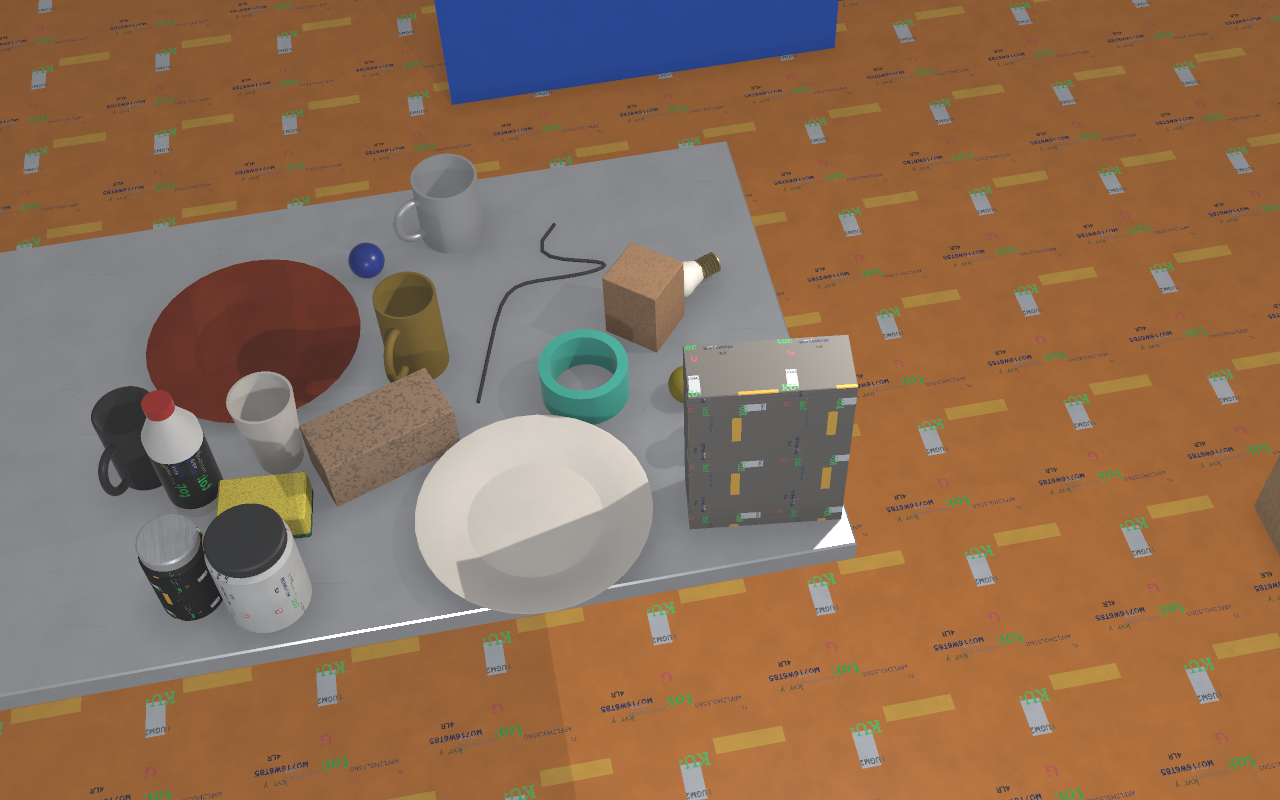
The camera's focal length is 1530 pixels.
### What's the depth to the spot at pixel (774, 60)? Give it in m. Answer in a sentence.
The z-distance from the camera to the spot at pixel (774, 60) is 3.45 m.

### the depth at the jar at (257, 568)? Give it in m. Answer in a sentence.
Seen from the camera, the jar at (257, 568) lies at a depth of 1.46 m.

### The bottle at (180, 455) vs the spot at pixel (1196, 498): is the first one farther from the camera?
No.

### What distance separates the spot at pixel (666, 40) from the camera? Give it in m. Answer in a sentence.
The spot at pixel (666, 40) lies at roughly 3.36 m from the camera.

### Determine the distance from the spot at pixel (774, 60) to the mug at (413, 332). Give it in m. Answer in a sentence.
The 3D distance between the spot at pixel (774, 60) and the mug at (413, 332) comes to 1.99 m.

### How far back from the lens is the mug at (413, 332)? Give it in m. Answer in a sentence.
Relative to the camera, the mug at (413, 332) sits at a depth of 1.67 m.

